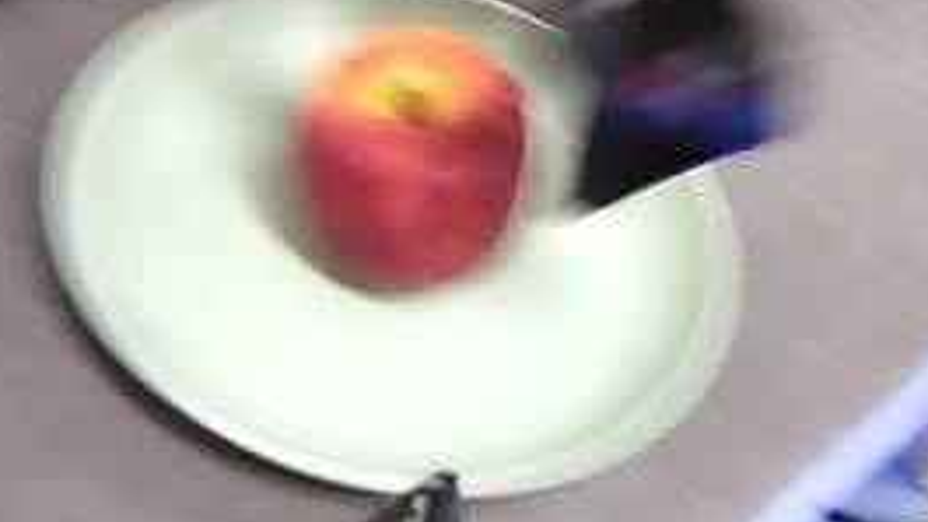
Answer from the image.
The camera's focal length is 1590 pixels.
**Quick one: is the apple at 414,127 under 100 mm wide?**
yes

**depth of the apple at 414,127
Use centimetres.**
Somewhere near 44.6 cm.

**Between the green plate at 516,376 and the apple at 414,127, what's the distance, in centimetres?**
About 8.3 cm.

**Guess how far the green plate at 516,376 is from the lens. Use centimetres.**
47.5 cm or so.

